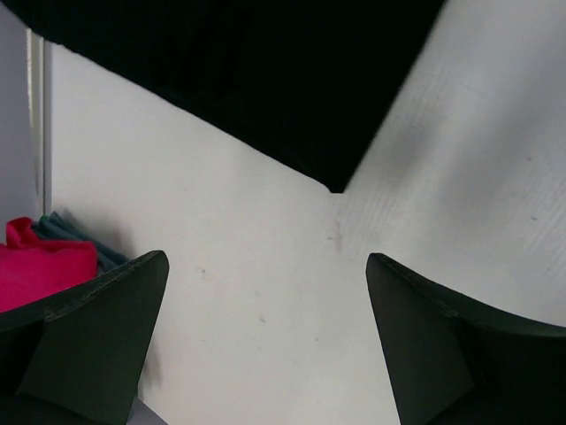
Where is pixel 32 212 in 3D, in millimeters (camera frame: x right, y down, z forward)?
(-395, -8, 546)

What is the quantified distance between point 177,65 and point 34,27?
22.3cm

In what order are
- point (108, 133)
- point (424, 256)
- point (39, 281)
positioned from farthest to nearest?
point (108, 133) → point (39, 281) → point (424, 256)

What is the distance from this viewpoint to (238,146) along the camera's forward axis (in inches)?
12.82

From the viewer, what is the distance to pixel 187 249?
39.5 cm

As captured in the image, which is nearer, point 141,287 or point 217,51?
point 141,287

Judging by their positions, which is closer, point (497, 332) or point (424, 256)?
point (497, 332)

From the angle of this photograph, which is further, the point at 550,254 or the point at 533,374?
the point at 550,254

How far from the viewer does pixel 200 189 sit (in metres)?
0.36

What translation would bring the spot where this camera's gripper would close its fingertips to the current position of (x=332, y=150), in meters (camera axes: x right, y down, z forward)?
(0.048, -0.071, 0.128)

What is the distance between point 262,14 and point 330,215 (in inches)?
6.71

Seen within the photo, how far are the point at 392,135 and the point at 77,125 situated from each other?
0.39 metres

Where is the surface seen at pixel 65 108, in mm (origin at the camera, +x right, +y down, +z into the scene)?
(-273, -140, 437)

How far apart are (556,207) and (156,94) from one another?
35.5 cm

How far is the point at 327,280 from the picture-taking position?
315 mm

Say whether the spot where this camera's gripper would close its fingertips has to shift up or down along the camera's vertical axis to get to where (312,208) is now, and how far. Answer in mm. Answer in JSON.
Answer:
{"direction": "up", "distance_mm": 25}

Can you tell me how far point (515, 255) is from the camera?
0.24 metres

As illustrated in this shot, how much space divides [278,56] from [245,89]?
4.1cm

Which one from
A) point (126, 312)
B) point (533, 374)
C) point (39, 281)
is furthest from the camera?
point (39, 281)

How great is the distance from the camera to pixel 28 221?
1.516 ft

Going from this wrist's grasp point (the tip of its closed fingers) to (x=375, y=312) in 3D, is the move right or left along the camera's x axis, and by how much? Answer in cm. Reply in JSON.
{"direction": "right", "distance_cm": 4.4}

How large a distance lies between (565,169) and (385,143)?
11.2 centimetres

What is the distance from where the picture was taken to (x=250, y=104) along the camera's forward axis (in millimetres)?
300

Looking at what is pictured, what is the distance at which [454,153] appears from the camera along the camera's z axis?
0.24 meters

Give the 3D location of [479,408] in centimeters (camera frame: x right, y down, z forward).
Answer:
(4.1, 3.9, 7.0)

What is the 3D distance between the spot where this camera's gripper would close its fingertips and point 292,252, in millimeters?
179

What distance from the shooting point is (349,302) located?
0.31m
